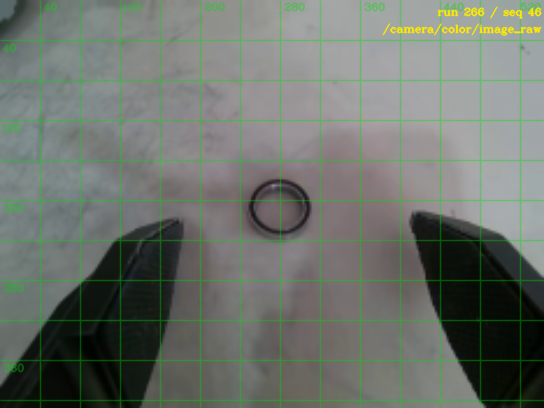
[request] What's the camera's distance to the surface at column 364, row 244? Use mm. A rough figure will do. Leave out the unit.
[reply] 104
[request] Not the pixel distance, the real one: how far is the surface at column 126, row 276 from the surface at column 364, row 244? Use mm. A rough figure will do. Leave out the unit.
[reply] 69
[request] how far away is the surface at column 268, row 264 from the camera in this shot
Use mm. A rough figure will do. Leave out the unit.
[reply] 101
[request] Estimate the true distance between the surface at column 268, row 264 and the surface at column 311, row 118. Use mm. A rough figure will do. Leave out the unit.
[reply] 57
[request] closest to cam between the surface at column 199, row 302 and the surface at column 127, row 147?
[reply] surface at column 199, row 302
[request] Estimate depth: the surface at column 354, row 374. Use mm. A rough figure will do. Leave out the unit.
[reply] 89
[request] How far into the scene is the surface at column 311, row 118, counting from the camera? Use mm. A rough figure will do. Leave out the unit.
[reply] 125
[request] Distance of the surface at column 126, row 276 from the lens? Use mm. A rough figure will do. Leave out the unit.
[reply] 66
